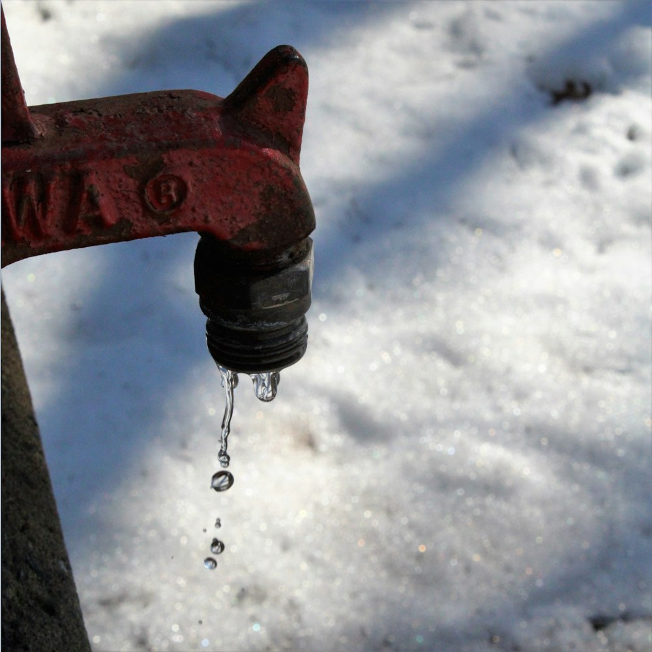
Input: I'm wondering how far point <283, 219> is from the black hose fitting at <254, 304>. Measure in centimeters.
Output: 2.8
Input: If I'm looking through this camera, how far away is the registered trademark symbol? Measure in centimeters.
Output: 34.9
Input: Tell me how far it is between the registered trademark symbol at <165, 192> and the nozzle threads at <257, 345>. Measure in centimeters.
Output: 6.2
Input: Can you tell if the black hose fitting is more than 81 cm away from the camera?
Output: no
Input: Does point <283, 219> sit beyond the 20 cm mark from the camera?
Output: yes
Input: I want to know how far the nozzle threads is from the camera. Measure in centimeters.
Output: 39.3
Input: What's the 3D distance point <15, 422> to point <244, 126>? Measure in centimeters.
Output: 18.8
